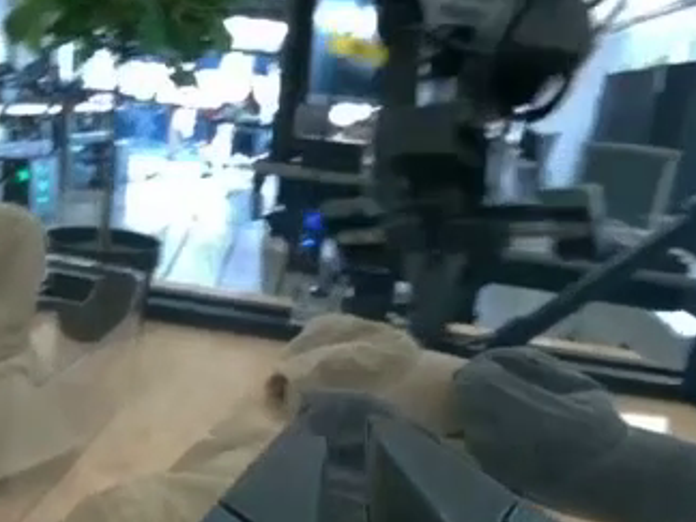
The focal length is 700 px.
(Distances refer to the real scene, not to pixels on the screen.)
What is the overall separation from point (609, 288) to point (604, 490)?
31.2cm

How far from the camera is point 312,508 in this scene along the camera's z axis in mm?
73

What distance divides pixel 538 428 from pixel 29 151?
409.7cm

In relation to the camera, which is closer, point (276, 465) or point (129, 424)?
point (276, 465)

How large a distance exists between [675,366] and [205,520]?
34.27 inches

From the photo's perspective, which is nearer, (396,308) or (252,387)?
(252,387)

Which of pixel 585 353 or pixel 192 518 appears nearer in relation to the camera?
pixel 192 518

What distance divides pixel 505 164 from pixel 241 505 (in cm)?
41.9

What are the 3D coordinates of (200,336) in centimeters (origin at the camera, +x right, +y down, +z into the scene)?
(-16.3, 8.3, 74.8)

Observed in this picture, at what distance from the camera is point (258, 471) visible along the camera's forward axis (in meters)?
0.083

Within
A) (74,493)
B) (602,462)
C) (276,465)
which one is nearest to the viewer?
(276,465)

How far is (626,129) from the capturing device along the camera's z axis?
3050 mm

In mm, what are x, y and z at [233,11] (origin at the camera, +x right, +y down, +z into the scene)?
(-107, -227, 645)

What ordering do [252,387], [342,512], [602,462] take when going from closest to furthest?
[342,512]
[602,462]
[252,387]

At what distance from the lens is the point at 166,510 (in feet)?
1.039

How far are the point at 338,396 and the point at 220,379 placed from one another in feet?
0.886

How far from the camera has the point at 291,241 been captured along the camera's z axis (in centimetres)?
130.3

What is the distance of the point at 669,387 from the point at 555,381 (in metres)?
0.263

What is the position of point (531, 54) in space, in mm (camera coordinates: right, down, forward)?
(109, -123, 444)

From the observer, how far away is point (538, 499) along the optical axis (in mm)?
497

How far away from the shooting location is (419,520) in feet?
0.255

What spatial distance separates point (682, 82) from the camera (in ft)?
9.487

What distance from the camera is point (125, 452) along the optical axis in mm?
477
